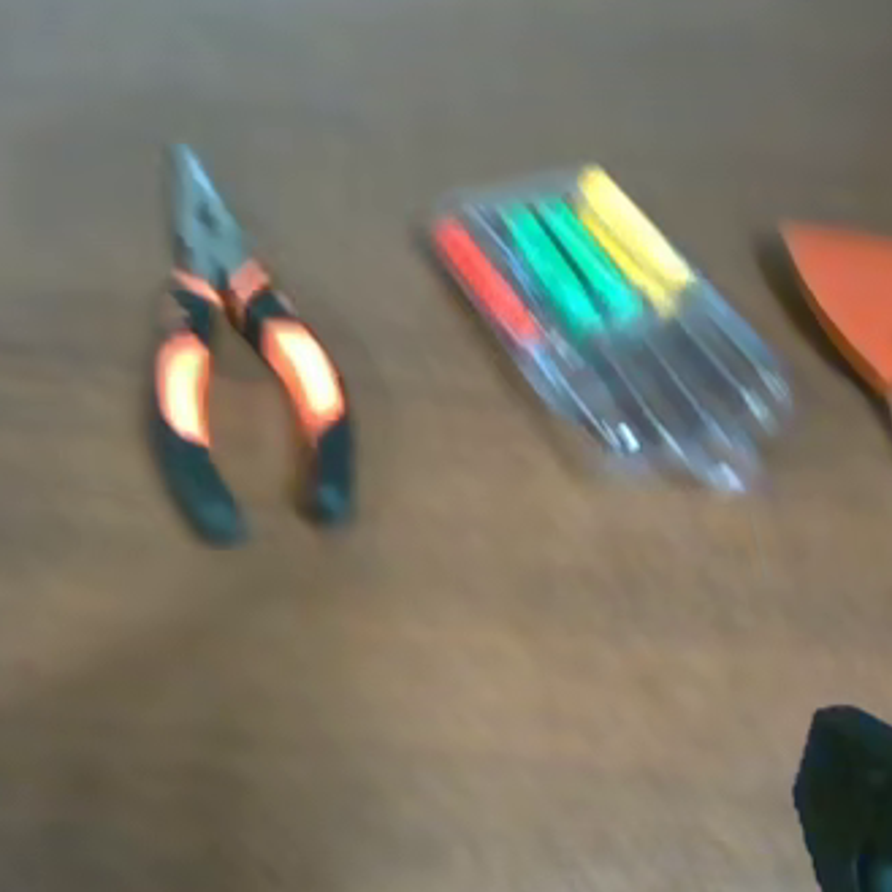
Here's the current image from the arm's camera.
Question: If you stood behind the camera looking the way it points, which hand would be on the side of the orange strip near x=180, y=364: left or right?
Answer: Left.

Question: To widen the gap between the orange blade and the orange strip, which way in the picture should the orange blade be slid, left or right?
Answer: Right.

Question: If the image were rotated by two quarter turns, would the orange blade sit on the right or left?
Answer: Left.

